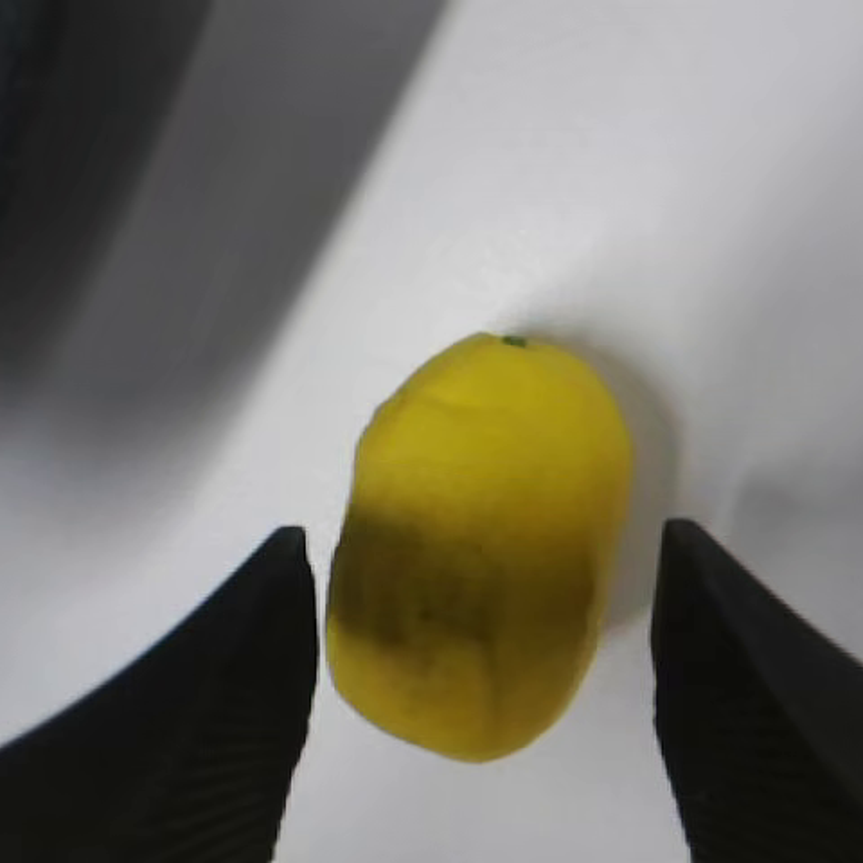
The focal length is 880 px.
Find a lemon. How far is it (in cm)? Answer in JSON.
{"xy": [471, 570], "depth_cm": 11.1}
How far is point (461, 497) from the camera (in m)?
0.113
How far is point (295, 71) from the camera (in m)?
0.169
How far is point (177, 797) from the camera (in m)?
0.068
